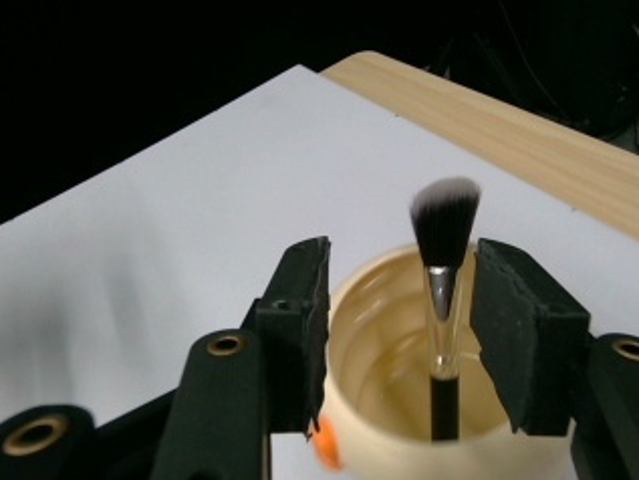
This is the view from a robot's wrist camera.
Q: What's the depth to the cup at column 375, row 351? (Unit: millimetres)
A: I'd estimate 217 millimetres.
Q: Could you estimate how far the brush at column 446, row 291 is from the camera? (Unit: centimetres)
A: Maybe 16.8 centimetres.
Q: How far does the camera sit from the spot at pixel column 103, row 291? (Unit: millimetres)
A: The camera is 382 millimetres from the spot at pixel column 103, row 291.
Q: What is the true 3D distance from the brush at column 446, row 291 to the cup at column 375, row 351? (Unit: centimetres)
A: Roughly 6.4 centimetres.
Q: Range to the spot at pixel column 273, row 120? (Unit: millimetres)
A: Depth: 496 millimetres.
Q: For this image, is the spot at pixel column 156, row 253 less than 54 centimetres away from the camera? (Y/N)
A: Y
